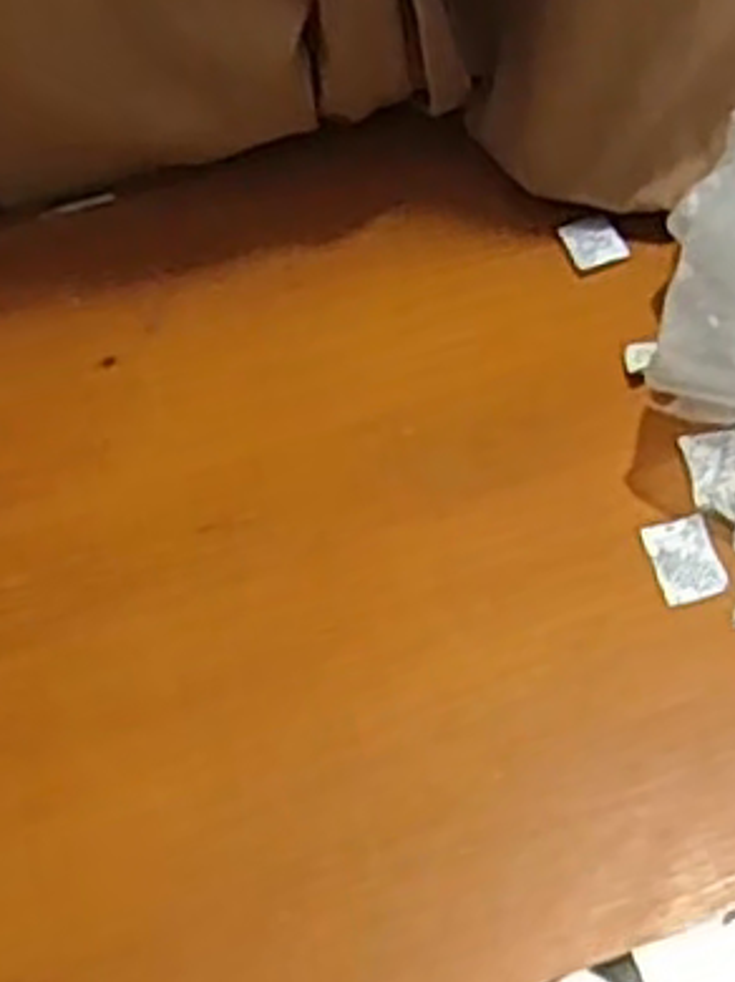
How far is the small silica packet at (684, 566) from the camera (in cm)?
68.9
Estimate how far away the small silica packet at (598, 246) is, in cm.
81.4
